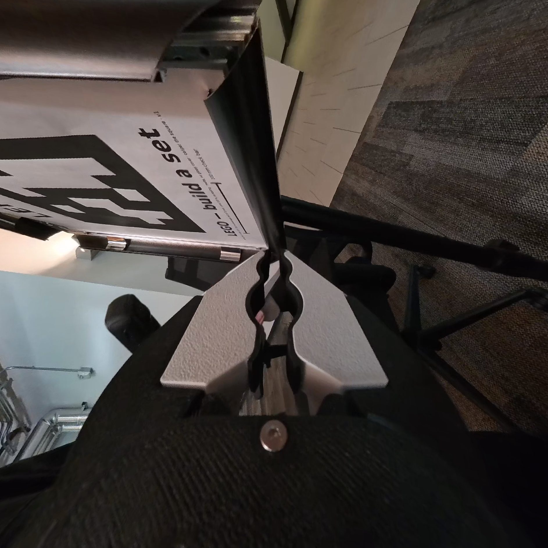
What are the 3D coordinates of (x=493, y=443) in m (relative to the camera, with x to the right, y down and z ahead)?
(0.418, 0.322, 0.446)

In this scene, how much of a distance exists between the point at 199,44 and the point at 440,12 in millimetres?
2059

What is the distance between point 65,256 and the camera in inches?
95.39

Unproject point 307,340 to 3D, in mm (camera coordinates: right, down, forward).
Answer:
(11, 22, 76)

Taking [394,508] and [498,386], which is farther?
[498,386]

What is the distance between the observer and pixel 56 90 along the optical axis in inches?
3.00

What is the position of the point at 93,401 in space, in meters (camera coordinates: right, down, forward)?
(-2.514, 1.782, 3.280)

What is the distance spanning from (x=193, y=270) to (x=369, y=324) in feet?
2.962

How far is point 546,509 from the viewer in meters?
0.333

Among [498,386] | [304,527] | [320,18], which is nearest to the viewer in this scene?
[304,527]

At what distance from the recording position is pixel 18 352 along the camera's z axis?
261.9 centimetres

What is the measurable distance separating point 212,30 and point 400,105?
189.3 cm

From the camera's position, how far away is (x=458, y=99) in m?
1.078

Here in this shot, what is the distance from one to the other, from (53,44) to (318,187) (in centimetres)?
257.4

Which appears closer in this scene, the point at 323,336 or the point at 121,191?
the point at 323,336

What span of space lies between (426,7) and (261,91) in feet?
7.234

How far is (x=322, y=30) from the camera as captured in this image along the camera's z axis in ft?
10.436

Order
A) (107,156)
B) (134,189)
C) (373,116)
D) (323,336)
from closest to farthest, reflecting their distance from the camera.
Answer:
(323,336), (107,156), (134,189), (373,116)

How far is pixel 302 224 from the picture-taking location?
25.3 centimetres

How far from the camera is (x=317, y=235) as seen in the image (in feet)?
2.296

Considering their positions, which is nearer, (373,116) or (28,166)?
(28,166)

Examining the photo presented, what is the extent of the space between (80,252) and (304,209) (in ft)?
9.845

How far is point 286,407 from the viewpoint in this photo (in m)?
2.280
